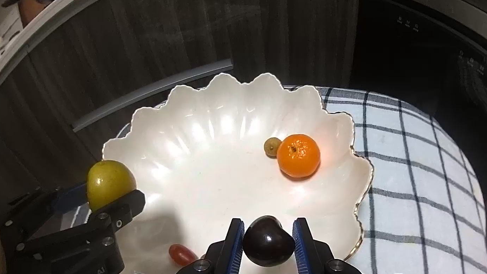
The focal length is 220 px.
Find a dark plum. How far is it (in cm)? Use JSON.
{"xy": [267, 246], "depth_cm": 9.7}
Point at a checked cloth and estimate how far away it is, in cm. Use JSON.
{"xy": [416, 177], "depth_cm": 22.6}
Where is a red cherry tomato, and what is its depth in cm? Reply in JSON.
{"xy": [181, 254], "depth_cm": 17.7}
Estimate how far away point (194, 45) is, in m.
0.497
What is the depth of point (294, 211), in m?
0.215
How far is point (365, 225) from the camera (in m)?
0.203
